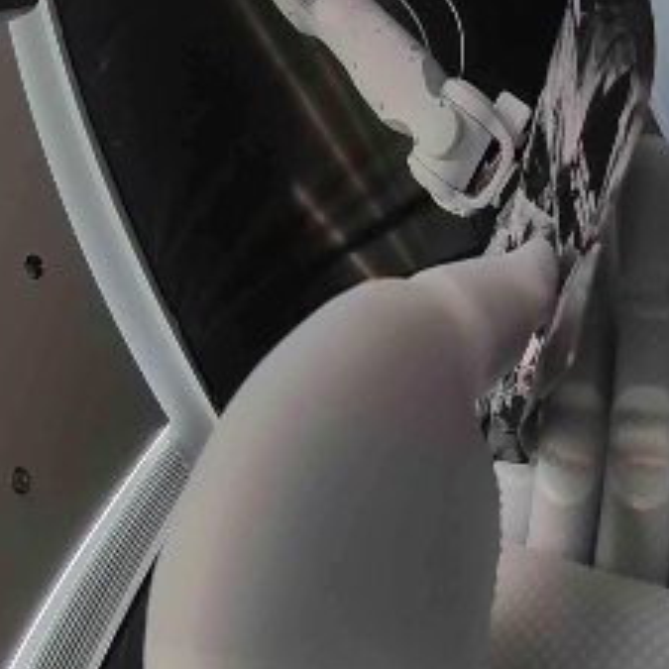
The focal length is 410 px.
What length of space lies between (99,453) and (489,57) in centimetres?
168.3

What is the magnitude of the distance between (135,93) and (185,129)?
0.241m

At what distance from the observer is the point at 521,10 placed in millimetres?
984

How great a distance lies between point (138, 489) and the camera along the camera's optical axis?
1.464 meters

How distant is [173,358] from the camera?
1.566 meters

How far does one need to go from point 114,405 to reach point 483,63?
5.117ft

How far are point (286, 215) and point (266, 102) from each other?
32.3 cm

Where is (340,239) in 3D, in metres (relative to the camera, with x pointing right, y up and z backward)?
(0.017, 0.270, -1.442)

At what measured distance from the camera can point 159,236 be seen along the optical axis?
151.0 cm

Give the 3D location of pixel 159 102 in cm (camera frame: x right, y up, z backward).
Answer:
(-66.0, 65.3, -135.5)

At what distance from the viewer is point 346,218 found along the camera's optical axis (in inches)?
55.74

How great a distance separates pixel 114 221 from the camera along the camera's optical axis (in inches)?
56.57

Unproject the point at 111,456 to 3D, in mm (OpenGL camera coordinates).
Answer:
(-846, -344, -1415)

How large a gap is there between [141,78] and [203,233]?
518mm

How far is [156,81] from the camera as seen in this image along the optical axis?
1.333m

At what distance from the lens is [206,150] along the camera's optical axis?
4.565 feet

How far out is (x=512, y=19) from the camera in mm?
1001

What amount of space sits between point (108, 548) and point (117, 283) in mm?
750
